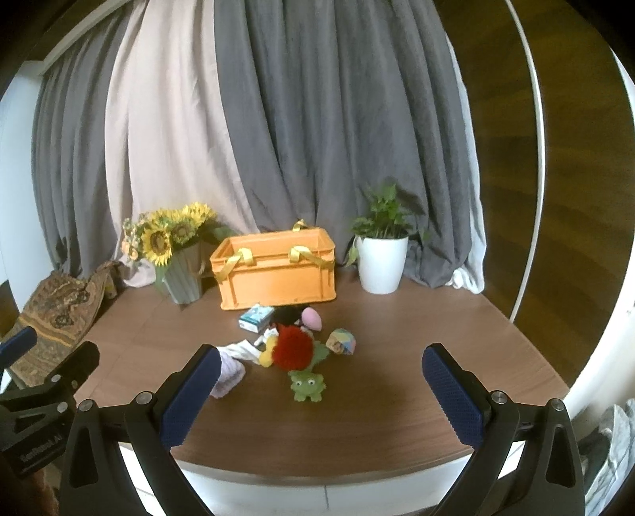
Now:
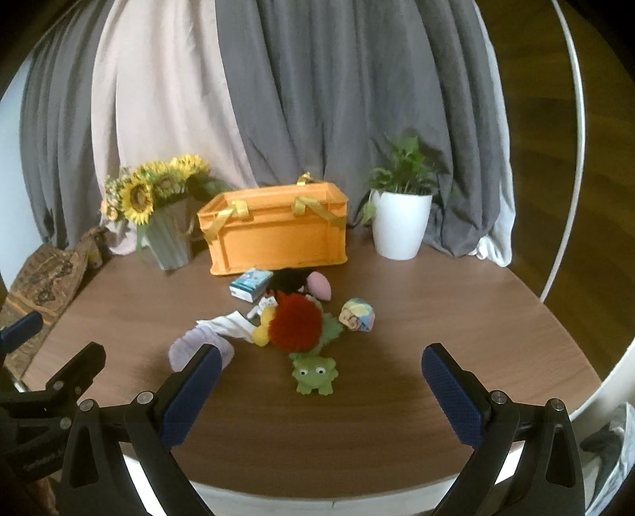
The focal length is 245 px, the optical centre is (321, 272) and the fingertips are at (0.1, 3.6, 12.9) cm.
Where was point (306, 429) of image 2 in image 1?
[301, 426]
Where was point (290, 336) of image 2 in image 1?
[288, 358]
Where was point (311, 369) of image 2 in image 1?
[304, 381]
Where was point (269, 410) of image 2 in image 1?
[271, 415]
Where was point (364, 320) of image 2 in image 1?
[346, 346]
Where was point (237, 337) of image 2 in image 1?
[247, 360]
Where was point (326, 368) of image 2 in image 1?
[316, 381]
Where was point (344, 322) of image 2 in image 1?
[330, 347]
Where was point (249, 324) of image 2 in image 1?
[256, 350]
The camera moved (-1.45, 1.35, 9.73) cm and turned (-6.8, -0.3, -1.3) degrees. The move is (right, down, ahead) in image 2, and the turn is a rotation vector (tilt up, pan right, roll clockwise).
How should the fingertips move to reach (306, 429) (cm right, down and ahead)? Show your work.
In image 1: (301, 426)
Lens distortion: too large to triangulate
Depth ≈ 22.4 cm
Right of the camera ≈ -1.5 cm
Down from the camera ≈ 16.8 cm
From the fingertips = (right, down, depth) - fingertips = (-1.5, 16.8, 22.4) - (0.1, 3.6, 12.9) = (-1.6, 13.2, 9.5) cm
Would the fingertips close on that exact spot? no
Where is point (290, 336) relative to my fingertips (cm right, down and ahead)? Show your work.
In image 1: (288, 358)
Lens distortion: too large to triangulate
Depth ≈ 29.5 cm
Right of the camera ≈ -3.8 cm
Down from the camera ≈ 7.9 cm
From the fingertips = (right, down, depth) - fingertips = (-3.8, 7.9, 29.5) - (0.1, 3.6, 12.9) = (-3.9, 4.3, 16.6) cm
Would the fingertips close on that exact spot? no
